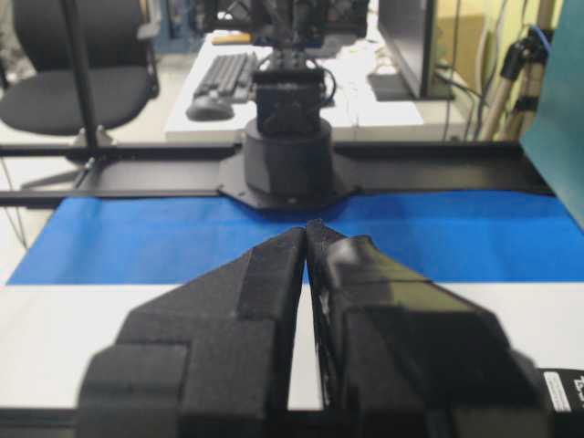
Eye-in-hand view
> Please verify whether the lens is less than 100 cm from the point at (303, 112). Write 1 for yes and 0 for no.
1
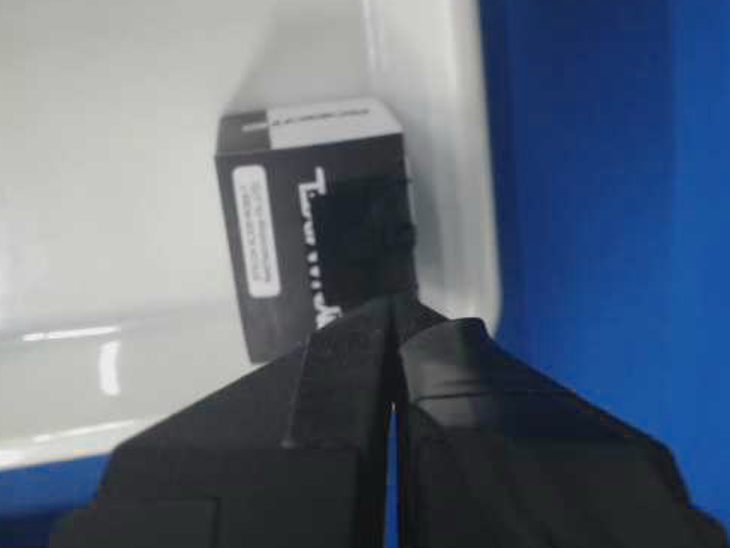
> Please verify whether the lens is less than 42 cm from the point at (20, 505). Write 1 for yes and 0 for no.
1
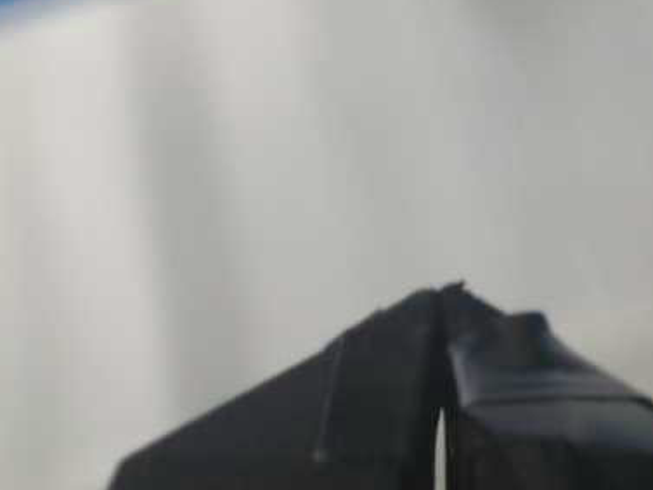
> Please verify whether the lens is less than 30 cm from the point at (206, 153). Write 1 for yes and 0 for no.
0
